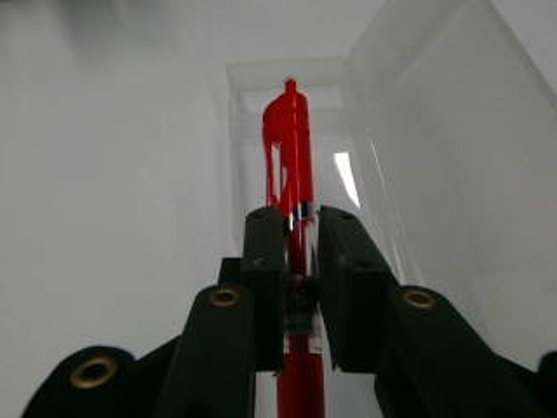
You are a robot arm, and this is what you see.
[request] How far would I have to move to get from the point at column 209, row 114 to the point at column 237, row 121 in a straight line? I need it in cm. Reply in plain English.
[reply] Around 1.8 centimetres, point to point.
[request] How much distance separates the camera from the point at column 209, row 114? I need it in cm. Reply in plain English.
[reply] I'd say 22.8 centimetres.
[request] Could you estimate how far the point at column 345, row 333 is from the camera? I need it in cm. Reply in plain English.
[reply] Close to 7.3 centimetres.
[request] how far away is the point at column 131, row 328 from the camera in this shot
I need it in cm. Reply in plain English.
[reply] Its depth is about 16.3 centimetres.
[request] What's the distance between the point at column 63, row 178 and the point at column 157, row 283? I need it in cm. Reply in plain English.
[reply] approx 8.6 centimetres
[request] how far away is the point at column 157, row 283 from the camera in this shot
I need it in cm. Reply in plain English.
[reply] That's 17.3 centimetres.
